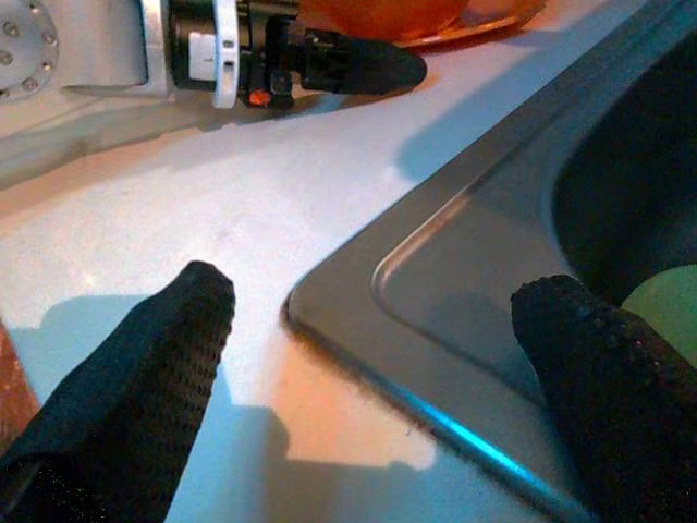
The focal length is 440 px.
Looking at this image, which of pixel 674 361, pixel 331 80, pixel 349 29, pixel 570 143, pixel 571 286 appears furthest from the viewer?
pixel 349 29

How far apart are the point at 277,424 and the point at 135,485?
5.3 centimetres

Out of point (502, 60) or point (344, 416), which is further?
point (502, 60)

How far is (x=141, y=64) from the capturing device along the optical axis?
0.216m

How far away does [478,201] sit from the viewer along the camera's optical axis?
0.517ft

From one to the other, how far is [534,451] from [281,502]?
56mm

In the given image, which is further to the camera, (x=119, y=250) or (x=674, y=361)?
(x=119, y=250)

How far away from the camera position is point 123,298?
0.162m

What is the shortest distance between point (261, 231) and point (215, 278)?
0.267ft

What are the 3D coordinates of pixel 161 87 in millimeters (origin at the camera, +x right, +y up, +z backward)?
(-97, 87, -224)

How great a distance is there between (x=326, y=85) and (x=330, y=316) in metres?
0.156

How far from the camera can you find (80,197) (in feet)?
0.752

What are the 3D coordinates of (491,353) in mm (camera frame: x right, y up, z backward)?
(36, -25, -110)

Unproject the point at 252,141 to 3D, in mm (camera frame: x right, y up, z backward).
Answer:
(-54, 63, -241)

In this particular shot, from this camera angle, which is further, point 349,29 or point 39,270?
point 349,29

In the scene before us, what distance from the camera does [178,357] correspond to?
72 millimetres

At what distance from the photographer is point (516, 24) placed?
298mm

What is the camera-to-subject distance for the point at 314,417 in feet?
0.361

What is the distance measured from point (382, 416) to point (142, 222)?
0.149 meters

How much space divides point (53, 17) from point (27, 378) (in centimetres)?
15.0

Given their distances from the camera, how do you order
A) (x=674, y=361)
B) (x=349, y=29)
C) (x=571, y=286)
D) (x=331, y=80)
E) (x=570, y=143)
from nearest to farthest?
(x=674, y=361) → (x=571, y=286) → (x=570, y=143) → (x=331, y=80) → (x=349, y=29)

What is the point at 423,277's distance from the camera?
0.440 feet

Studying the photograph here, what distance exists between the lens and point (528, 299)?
9.4cm
